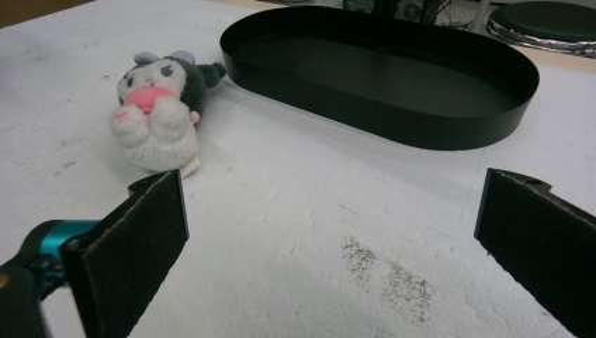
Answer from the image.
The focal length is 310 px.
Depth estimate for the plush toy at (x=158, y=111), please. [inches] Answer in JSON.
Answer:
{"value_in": 7.4}
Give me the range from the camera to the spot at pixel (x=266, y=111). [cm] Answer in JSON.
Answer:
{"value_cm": 26.7}
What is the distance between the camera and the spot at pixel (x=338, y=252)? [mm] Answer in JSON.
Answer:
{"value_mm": 167}
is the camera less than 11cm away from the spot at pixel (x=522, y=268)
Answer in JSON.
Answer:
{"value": true}
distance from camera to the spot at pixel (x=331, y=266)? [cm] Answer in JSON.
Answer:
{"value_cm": 16.1}
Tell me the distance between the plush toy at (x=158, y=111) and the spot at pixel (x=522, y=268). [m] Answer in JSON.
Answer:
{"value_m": 0.192}
